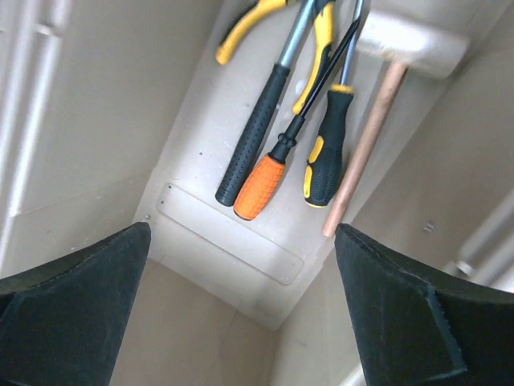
**Question:** Could you estimate how far the orange handle seen at (255, 193) is from the fingertips of the gripper? Answer in a sentence.
**Answer:** The orange handle seen at (255, 193) lies roughly 13.2 cm from the fingertips.

